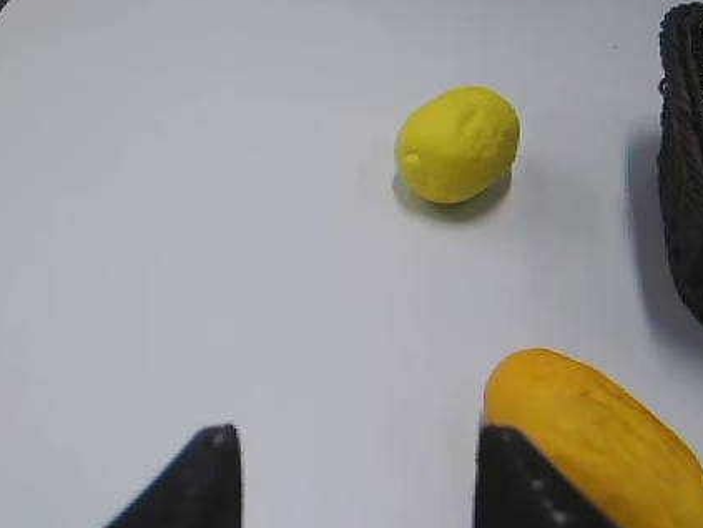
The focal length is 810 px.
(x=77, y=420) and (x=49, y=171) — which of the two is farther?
(x=49, y=171)

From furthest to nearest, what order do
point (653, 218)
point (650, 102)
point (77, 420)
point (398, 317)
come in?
point (650, 102), point (653, 218), point (398, 317), point (77, 420)

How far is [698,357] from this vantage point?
43.4 centimetres

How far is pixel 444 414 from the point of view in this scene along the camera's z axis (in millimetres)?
397

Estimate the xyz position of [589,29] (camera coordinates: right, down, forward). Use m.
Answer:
(0.182, -0.180, 0.631)

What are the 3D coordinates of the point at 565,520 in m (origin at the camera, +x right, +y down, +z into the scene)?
(0.023, 0.028, 0.090)

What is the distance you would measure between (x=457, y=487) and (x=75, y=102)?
1.113 feet

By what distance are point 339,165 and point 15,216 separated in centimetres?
19.0

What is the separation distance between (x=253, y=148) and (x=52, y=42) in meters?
0.17

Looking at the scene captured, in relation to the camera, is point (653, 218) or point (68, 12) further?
point (68, 12)

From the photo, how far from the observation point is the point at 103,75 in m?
0.54

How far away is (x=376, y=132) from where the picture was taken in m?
0.53

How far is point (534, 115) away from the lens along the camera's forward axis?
556 mm

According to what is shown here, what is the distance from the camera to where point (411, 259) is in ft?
1.51

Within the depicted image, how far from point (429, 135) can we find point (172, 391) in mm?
197

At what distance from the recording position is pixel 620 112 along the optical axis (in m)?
0.56

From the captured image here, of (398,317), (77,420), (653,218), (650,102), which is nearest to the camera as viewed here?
(77,420)

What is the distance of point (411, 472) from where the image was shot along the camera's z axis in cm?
37.6

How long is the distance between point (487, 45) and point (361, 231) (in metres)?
0.22

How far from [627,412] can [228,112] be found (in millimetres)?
313

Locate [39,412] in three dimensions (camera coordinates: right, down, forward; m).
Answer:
(-0.145, 0.069, 0.378)

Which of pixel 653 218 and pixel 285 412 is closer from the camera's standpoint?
pixel 285 412

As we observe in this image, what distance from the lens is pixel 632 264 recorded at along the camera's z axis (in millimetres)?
473
